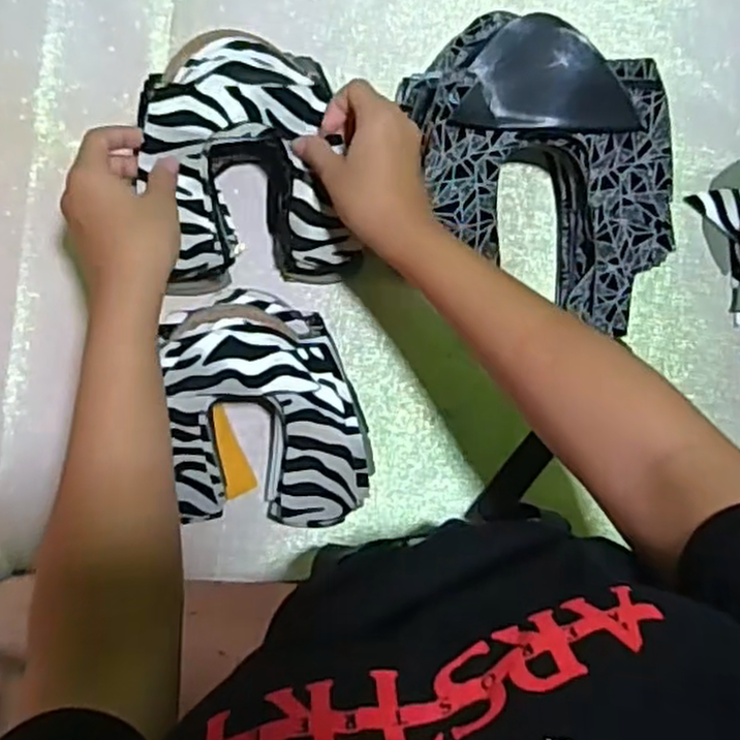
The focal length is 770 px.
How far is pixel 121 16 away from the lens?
1.991 feet

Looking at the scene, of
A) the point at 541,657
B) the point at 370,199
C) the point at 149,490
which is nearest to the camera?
the point at 541,657

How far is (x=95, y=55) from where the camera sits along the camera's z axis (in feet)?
1.987

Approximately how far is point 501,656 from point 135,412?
0.255 meters

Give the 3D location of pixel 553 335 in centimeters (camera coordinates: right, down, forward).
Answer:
(9.7, -1.8, 40.2)

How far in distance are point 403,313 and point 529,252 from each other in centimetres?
11.1

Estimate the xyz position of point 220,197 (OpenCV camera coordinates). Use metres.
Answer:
(-0.112, -0.129, 0.573)

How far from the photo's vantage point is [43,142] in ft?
1.939

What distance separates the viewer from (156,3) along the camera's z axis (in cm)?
60.9

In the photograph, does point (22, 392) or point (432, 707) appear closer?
point (432, 707)

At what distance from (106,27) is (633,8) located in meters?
0.426

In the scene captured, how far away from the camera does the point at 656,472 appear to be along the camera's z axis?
13.75 inches

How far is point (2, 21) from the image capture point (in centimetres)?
59.3

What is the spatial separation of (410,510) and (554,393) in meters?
0.220

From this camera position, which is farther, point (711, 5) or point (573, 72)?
point (711, 5)

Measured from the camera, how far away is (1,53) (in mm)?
592

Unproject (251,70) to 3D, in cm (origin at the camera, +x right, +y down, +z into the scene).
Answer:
(-7.9, -20.0, 50.8)

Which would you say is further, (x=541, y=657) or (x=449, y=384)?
(x=449, y=384)

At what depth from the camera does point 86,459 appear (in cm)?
41.1

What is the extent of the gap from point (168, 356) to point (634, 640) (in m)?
0.363

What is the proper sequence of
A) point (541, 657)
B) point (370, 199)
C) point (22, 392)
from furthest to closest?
point (22, 392)
point (370, 199)
point (541, 657)

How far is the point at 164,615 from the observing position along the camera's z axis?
40.3cm

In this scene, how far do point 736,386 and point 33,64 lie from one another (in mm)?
598
